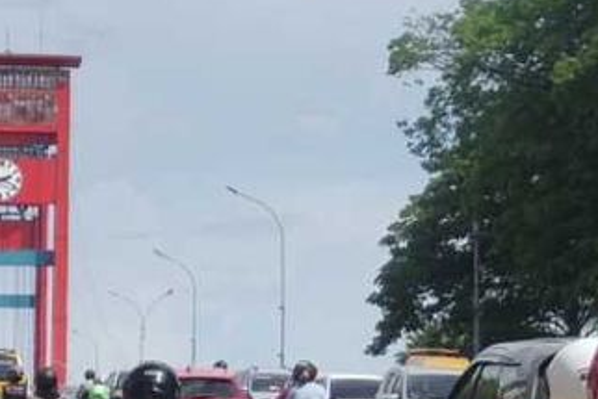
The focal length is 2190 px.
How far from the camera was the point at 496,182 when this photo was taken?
51519mm

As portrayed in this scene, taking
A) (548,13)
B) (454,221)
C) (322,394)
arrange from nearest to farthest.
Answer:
(322,394), (548,13), (454,221)

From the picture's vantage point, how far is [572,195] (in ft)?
162

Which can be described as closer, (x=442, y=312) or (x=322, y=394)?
(x=322, y=394)

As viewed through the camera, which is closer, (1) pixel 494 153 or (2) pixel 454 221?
(1) pixel 494 153

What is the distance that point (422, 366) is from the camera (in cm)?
4006

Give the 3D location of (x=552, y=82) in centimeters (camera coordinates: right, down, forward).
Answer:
(569, -262, 4899)

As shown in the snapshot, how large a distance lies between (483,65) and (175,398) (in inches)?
1746

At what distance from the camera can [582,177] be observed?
49.2 meters

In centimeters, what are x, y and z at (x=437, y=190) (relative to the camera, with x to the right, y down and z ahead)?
(428, -29, 6782)

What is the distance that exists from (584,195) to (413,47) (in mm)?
9737

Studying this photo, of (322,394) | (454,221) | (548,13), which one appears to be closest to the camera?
(322,394)

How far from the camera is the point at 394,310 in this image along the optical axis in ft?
234

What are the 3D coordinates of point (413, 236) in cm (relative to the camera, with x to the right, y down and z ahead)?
(365, 119, 7002)

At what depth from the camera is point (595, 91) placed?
4739 cm

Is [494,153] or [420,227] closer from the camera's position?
[494,153]

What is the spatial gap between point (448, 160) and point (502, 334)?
300 inches

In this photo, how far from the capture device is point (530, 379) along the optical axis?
15.0 meters

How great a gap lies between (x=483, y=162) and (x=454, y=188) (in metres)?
12.6

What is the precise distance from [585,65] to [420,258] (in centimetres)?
2402

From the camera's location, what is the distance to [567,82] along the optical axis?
47.0 meters

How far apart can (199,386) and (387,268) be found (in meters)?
40.8

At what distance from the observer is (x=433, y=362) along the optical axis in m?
41.5
